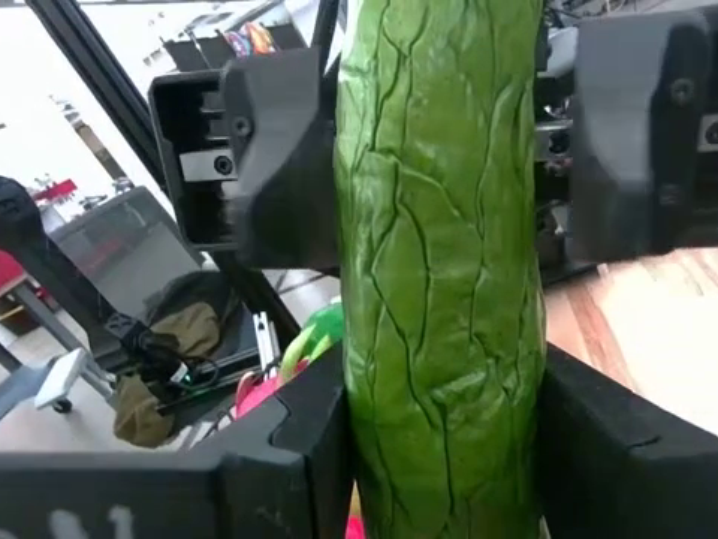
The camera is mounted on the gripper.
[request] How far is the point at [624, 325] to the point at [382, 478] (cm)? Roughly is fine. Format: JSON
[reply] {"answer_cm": 47}
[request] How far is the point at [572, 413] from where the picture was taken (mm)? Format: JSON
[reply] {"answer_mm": 72}
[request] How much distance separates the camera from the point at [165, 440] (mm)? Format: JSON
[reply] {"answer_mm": 1568}
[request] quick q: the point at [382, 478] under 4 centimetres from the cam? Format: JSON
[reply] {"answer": false}
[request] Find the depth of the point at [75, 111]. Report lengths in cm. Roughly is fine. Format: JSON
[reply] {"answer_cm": 420}
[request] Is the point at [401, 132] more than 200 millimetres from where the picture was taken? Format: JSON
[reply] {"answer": false}
